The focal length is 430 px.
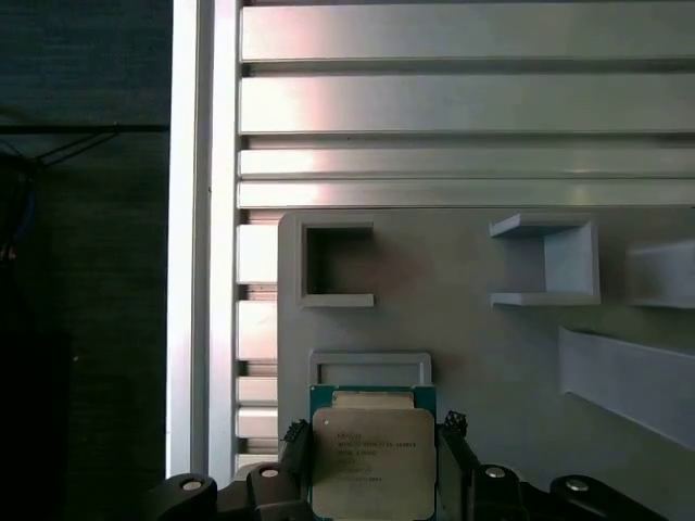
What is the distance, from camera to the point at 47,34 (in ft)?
3.695

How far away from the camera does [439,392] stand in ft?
0.704

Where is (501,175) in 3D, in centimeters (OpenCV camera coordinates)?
(8.1, -4.8, 22.5)

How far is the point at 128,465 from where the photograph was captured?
1051 millimetres

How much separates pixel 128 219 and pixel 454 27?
105.2 cm

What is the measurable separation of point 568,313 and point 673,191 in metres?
0.086

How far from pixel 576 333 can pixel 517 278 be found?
3.7 cm

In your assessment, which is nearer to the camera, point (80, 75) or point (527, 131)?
point (527, 131)

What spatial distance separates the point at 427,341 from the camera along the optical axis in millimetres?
216

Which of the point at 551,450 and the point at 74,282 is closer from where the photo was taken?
the point at 551,450

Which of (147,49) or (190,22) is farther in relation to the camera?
(147,49)

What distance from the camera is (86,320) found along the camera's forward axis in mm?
1076

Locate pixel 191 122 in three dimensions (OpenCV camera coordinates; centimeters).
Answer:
(-8.3, -7.7, 23.0)

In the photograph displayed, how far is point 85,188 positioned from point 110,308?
0.318 m

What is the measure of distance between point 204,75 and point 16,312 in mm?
1138

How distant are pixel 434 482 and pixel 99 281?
3.740 ft

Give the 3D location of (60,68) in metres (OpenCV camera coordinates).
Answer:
(-0.753, -0.521, 1.120)

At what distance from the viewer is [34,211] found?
1.097m

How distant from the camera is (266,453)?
222 mm

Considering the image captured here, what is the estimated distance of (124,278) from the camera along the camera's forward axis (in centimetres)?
107.7

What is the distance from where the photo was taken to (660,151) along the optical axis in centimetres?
22.3
